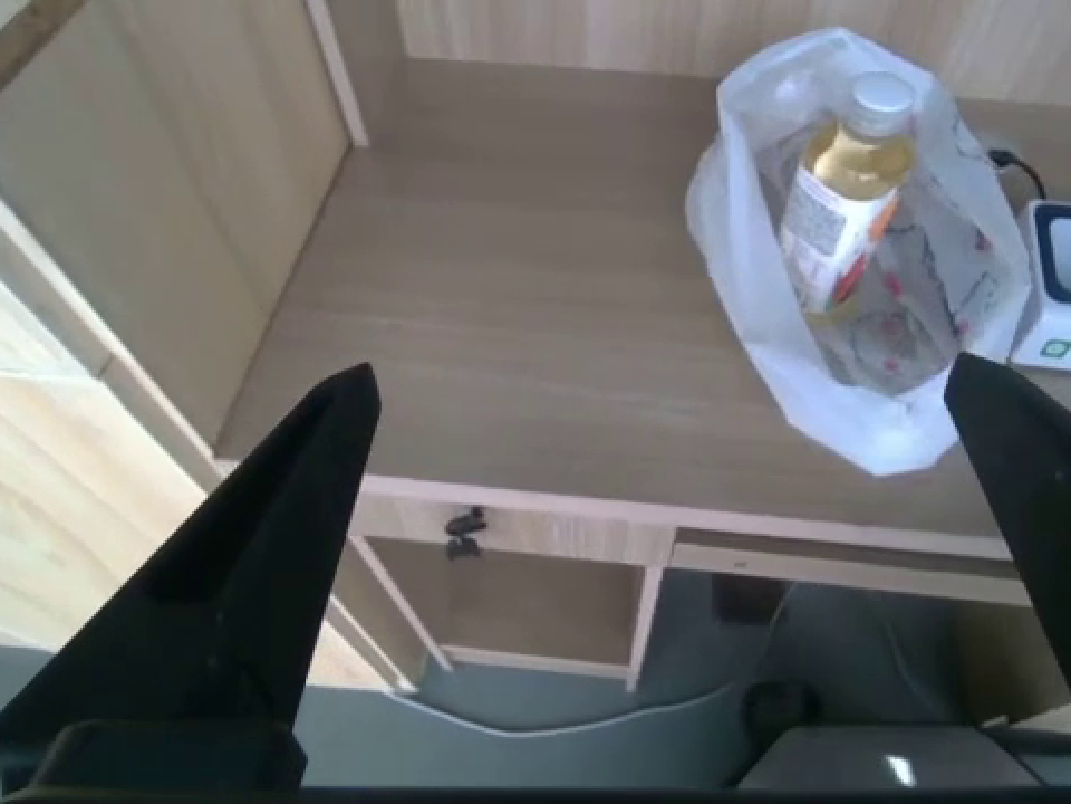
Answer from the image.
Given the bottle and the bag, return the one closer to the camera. The bottle.
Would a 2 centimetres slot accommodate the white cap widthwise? No.
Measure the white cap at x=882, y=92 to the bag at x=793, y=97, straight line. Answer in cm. About 12.3 centimetres.
